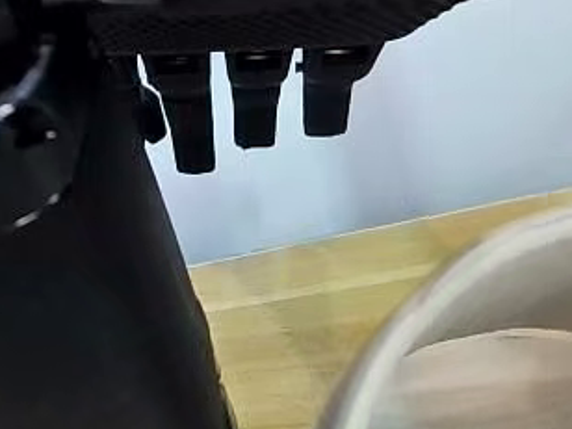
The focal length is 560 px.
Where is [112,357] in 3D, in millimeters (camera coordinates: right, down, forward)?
(-20, 17, 64)

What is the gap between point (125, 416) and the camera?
0.067 m

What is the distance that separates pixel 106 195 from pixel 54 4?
0.021 meters

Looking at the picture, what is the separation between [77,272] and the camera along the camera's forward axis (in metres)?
0.058

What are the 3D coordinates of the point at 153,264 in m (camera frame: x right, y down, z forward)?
(-0.016, 0.006, 0.066)

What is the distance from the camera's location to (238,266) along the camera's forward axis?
0.747 ft

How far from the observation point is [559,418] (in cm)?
18.7

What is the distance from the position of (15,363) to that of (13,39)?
35 mm

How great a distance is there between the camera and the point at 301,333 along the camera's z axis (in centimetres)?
21.5

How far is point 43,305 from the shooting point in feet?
0.188

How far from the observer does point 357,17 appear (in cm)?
6.8

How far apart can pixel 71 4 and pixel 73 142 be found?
0.015m

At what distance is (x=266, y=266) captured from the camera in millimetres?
224

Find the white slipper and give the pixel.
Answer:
[528,424]
